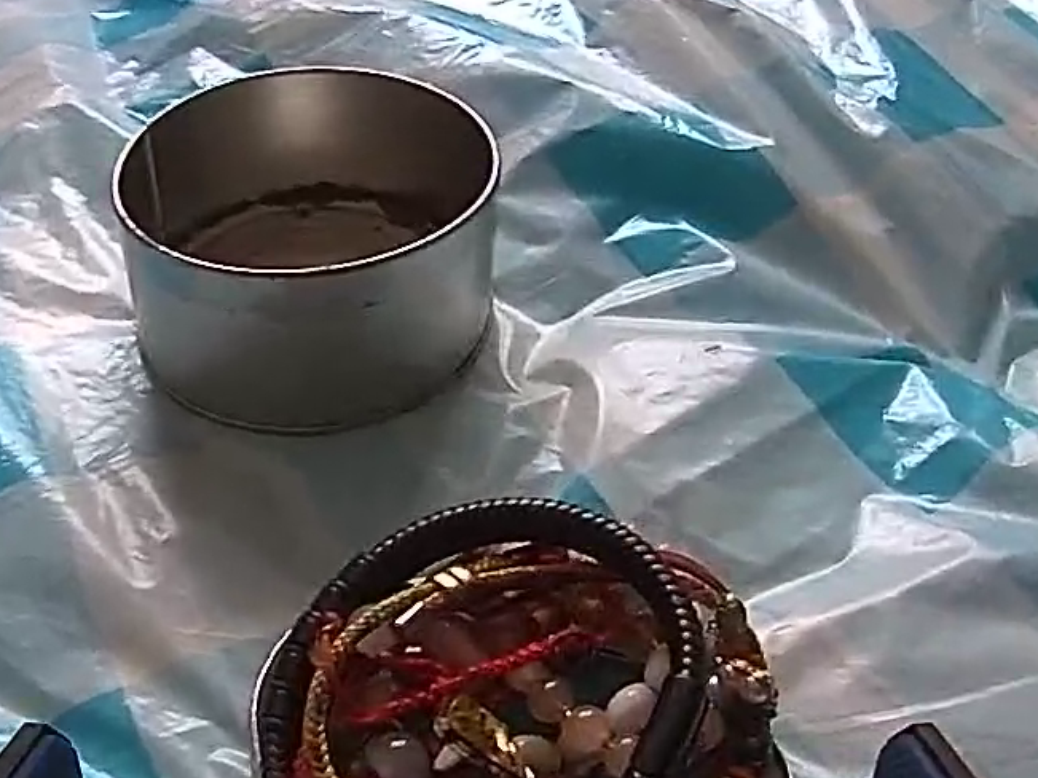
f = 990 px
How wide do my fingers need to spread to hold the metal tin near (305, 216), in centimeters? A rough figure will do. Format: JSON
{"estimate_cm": 9}
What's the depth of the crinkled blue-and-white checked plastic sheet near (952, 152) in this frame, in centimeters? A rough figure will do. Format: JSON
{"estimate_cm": 27}
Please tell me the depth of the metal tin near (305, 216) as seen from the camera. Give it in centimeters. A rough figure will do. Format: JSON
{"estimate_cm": 28}
